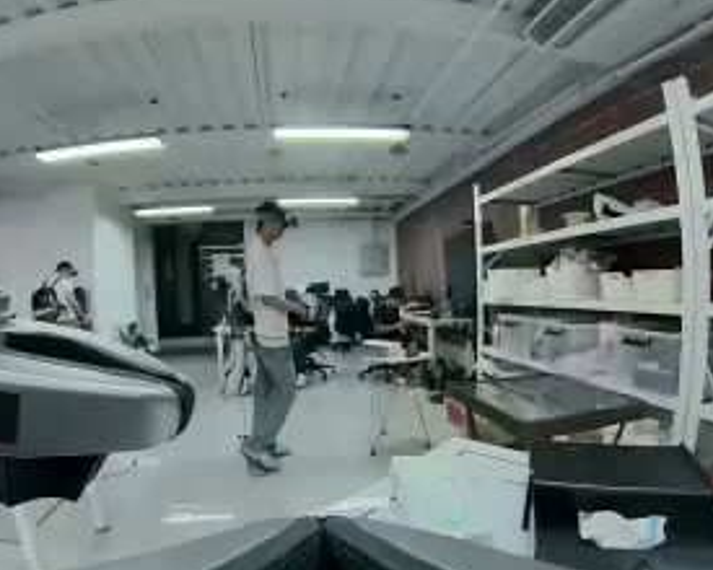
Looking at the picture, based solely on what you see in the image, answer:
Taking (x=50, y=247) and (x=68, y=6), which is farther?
(x=50, y=247)

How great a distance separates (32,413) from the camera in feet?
0.370

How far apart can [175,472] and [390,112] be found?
3.786m

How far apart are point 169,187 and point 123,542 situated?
4.812 m

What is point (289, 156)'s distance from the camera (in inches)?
193.53

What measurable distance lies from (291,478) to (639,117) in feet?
10.903

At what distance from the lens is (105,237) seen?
4.887 metres

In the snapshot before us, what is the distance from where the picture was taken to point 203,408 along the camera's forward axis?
3530mm

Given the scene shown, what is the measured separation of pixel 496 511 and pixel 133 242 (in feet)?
19.829

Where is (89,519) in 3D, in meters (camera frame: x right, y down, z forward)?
(-1.373, 1.201, 1.555)

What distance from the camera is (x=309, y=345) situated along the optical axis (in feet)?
15.778

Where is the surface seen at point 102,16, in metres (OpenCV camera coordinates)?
(-1.456, -1.631, 1.836)

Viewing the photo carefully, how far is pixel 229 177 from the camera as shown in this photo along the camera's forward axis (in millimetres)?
5278

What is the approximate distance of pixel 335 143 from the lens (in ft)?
15.178

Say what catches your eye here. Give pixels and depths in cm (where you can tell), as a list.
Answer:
- person [270, 335]: 226.0 cm
- box [636, 519]

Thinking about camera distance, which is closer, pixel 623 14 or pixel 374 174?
pixel 623 14

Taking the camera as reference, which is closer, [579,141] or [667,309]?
[667,309]

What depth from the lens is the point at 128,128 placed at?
3602 millimetres
